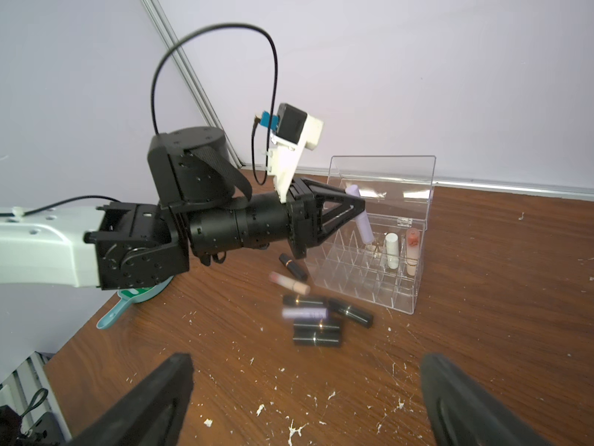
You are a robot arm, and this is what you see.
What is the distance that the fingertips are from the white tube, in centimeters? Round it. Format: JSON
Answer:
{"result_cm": 35}
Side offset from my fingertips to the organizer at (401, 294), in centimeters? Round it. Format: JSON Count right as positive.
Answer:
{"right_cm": 17}
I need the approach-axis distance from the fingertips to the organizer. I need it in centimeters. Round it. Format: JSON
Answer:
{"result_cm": 25}
